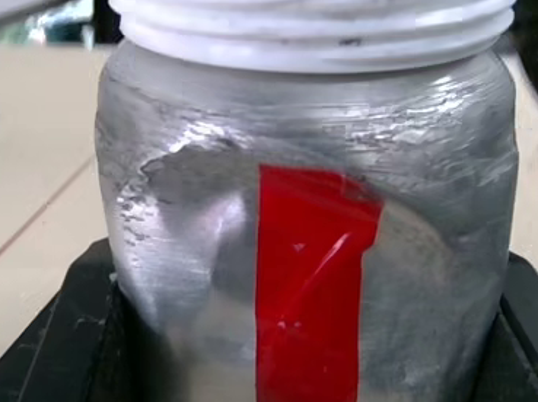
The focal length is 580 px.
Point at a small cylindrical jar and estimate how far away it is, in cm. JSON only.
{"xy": [309, 287], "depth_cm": 5.9}
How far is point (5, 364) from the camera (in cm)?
6.4
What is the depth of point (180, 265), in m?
0.064
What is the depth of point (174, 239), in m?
0.063
